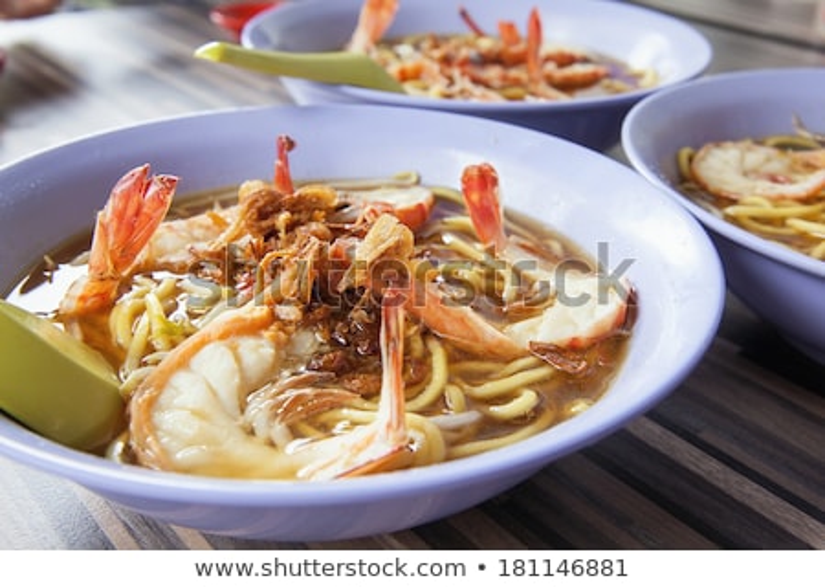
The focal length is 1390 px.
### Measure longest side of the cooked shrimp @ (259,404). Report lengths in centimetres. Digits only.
7.7

